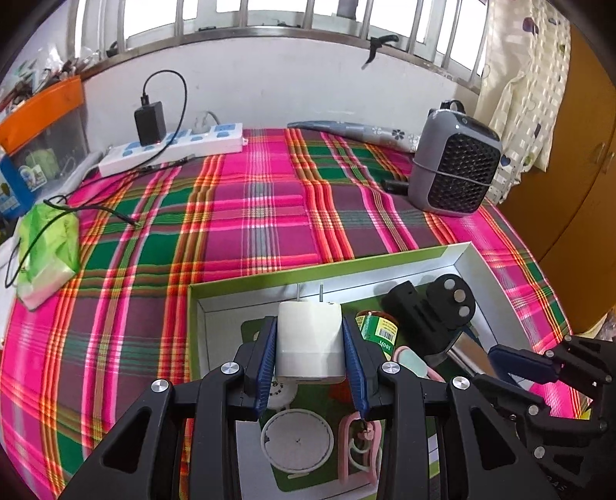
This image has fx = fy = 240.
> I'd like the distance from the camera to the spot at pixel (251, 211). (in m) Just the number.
0.232
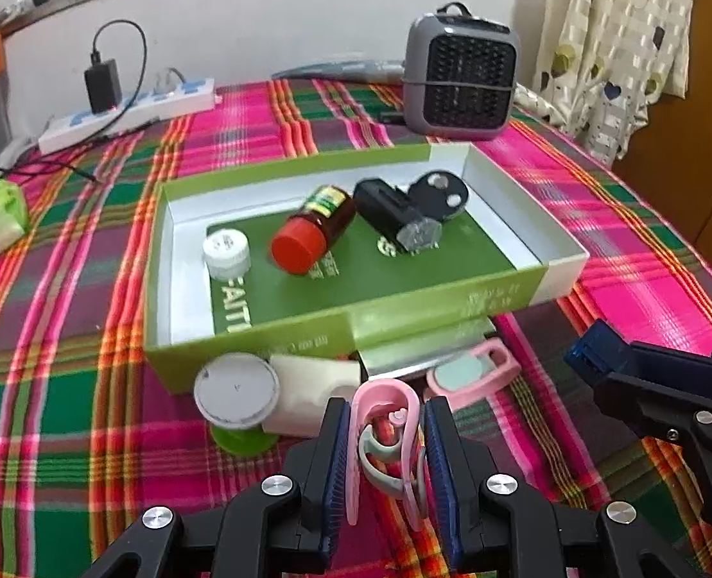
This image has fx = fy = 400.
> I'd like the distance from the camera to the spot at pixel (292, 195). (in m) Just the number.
0.282
